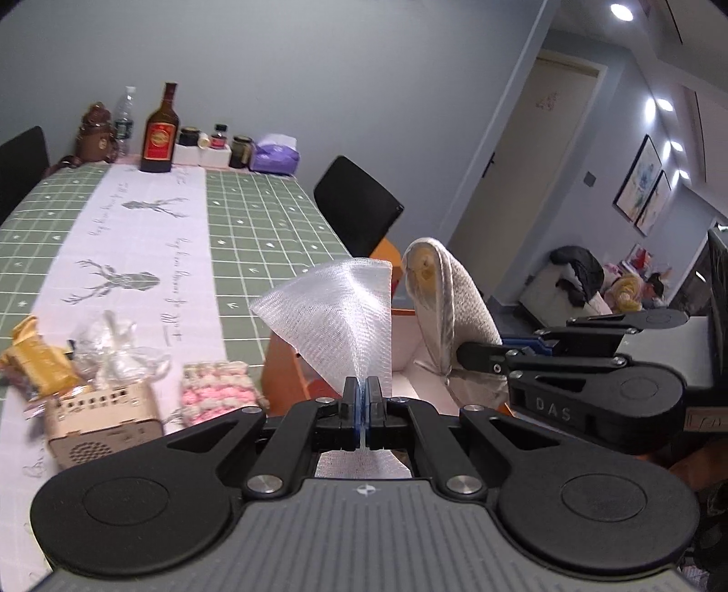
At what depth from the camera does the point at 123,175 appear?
0.673 m

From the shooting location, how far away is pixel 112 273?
0.416 meters

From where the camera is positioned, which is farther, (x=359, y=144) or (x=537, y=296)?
(x=537, y=296)

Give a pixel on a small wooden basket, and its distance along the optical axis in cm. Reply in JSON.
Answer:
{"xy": [103, 419], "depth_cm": 19.6}

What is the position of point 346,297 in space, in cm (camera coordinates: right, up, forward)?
(-0.9, 0.3, 17.3)

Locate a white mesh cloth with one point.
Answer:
(339, 314)

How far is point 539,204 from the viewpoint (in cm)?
219.3

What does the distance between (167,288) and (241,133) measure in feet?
2.404

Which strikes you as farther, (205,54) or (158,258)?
(205,54)

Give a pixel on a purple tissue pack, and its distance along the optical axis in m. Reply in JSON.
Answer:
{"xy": [275, 155], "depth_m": 0.966}

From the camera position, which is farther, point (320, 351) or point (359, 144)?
point (359, 144)

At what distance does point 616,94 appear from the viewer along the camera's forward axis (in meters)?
1.568

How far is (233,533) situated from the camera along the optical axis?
0.146ft

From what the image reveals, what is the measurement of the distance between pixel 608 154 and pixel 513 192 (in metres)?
0.887

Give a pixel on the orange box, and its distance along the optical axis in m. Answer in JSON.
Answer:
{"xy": [285, 364], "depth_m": 0.304}

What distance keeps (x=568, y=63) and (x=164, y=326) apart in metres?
2.987

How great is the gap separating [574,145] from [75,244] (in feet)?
8.727

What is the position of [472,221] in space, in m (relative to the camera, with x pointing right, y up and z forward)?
(0.922, 0.716, 2.795)

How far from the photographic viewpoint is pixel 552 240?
226.4cm

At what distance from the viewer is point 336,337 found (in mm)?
158

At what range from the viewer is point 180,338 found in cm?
38.5
